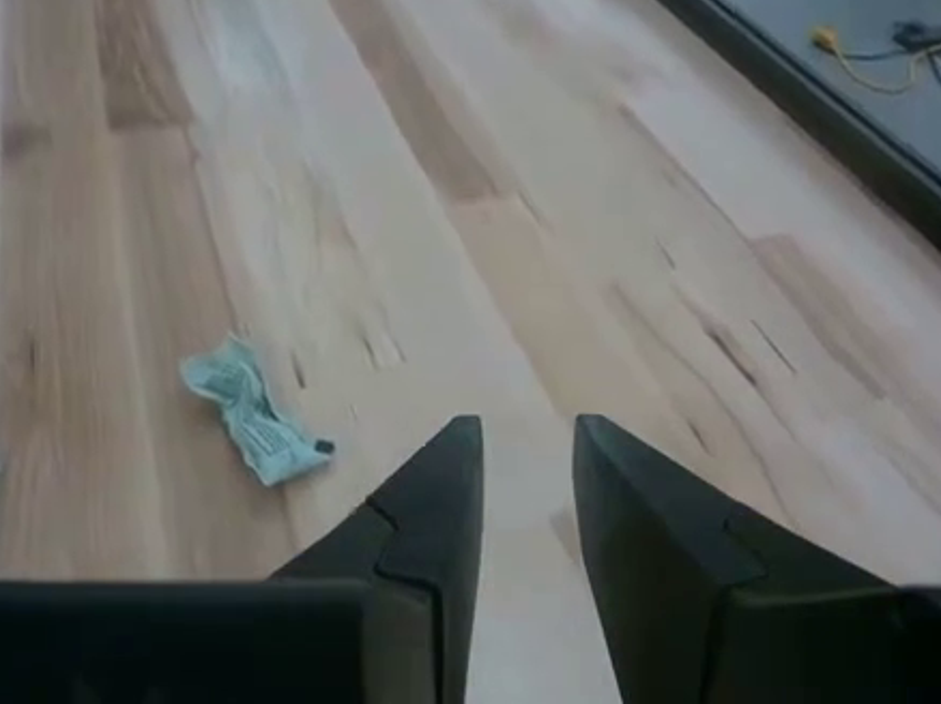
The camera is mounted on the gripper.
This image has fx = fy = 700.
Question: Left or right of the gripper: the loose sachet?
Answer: Left

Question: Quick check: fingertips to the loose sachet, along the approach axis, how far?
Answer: ~10.3 cm

